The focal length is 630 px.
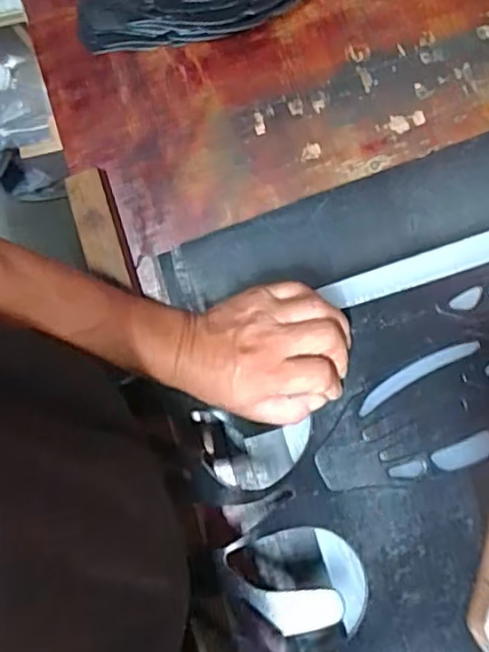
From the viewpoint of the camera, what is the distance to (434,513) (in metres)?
0.511

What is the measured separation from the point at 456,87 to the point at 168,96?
10.63 inches

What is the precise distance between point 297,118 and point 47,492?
1.242 feet

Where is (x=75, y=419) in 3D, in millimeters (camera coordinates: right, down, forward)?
(-103, 53, 408)

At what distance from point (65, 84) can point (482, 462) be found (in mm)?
490

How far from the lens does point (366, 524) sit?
1.682ft

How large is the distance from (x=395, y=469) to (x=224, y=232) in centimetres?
24.0

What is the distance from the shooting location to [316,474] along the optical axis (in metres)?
0.515

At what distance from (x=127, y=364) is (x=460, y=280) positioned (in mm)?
274

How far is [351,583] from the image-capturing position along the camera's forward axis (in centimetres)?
51.1

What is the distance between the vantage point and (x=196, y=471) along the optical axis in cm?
48.4

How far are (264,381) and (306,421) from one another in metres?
0.061

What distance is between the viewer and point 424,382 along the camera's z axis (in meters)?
0.518

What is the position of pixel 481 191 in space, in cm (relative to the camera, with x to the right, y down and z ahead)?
(21.0, -12.1, 53.4)

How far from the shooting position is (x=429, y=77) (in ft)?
1.793

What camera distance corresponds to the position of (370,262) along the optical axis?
0.545m

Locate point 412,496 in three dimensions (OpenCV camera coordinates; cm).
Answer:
(13.0, 12.5, 51.4)

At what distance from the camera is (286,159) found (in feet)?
1.828
